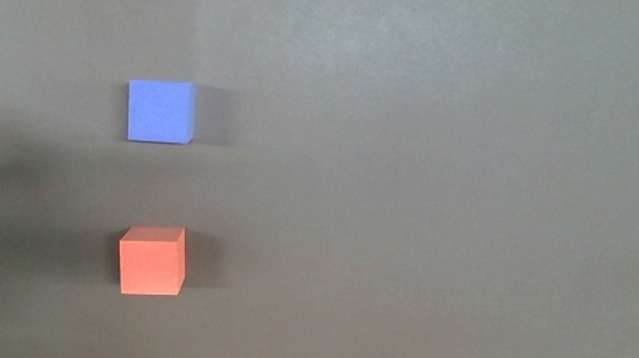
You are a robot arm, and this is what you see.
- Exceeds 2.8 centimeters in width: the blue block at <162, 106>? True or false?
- True.
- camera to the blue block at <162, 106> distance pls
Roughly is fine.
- 54 centimeters.
